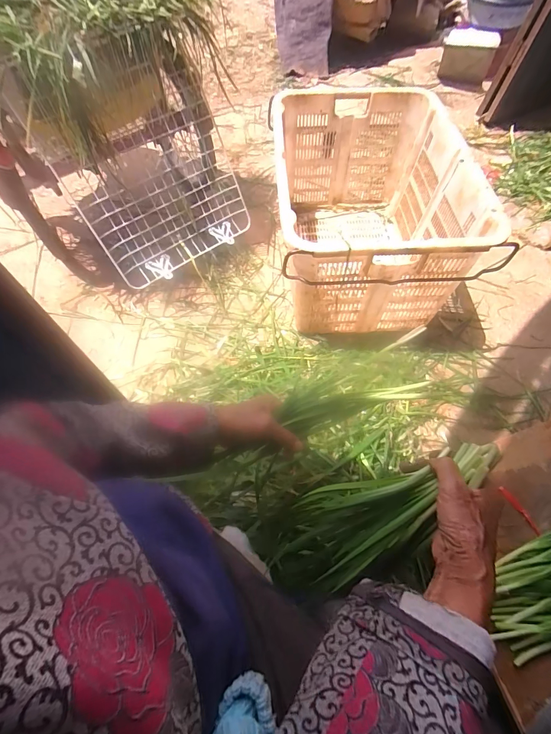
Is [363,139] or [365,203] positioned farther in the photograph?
[365,203]

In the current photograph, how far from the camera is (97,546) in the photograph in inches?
8.17

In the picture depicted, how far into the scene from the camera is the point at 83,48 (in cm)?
71.2

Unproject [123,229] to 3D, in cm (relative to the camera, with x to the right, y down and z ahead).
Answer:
(-41.2, -37.5, 92.9)

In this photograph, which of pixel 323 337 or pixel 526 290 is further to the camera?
pixel 526 290

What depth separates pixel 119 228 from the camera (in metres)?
0.924

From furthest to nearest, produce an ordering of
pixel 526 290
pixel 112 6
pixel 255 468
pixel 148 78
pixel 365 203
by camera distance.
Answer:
pixel 365 203 → pixel 526 290 → pixel 148 78 → pixel 112 6 → pixel 255 468

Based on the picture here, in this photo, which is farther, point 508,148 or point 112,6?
point 508,148

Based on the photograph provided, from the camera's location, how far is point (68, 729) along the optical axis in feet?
0.480

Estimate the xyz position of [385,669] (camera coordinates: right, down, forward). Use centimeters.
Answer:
(8.3, 22.8, 25.7)

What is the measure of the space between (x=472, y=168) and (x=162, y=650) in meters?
1.089

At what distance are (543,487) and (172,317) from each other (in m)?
0.985

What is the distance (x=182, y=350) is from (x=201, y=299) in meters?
0.203

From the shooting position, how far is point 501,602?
469 millimetres

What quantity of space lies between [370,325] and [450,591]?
2.626ft

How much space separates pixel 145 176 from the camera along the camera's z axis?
0.933m

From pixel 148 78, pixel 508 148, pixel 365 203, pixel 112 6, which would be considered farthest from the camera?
pixel 508 148

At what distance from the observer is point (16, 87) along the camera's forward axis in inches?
28.37

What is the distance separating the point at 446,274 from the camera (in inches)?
31.71

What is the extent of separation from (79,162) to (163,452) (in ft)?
2.813

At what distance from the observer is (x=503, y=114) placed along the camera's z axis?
1.828 meters

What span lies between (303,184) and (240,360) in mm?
805

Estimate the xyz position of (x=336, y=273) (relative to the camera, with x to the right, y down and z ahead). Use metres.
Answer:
(0.141, -0.216, 0.789)
